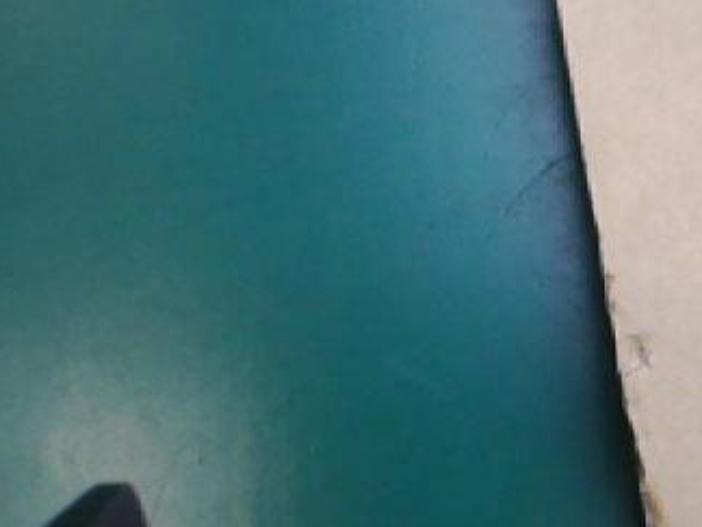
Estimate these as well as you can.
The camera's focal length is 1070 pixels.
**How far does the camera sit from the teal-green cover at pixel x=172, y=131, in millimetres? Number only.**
253

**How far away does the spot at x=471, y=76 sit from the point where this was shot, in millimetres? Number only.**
242

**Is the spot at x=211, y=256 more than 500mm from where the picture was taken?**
Nope.

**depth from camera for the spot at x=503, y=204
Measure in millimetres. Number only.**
239

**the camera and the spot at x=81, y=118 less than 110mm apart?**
Nope.

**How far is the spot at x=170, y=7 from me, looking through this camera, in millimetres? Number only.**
255

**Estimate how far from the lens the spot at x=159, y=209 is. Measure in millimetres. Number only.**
252

